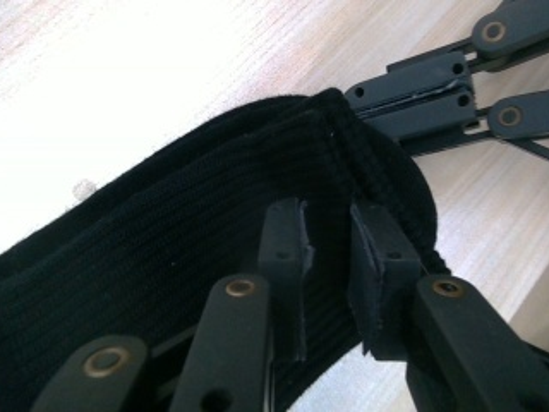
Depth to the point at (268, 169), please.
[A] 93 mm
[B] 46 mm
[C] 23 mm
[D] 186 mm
[A] 93 mm
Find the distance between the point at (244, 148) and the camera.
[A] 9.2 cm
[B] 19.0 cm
[A] 9.2 cm
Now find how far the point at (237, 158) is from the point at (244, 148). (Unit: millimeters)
3 mm
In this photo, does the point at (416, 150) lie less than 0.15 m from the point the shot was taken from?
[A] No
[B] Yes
[B] Yes
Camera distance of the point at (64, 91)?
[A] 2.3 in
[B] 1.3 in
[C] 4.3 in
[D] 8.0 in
[C] 4.3 in
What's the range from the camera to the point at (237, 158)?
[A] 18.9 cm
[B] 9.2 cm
[B] 9.2 cm
